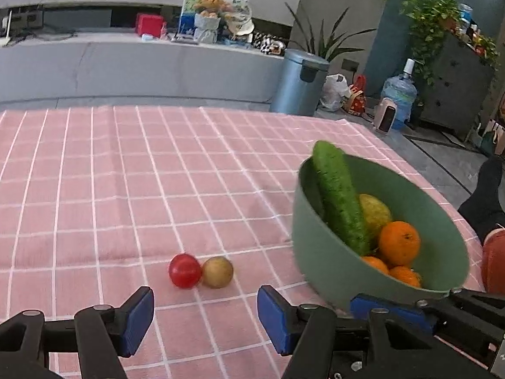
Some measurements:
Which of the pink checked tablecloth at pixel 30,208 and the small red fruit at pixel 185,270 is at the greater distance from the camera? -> The pink checked tablecloth
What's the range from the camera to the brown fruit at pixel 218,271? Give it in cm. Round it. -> Approximately 25 centimetres
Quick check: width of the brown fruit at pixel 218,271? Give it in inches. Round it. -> Approximately 1 inch
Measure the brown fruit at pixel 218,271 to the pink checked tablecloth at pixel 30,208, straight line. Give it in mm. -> Approximately 199 millimetres
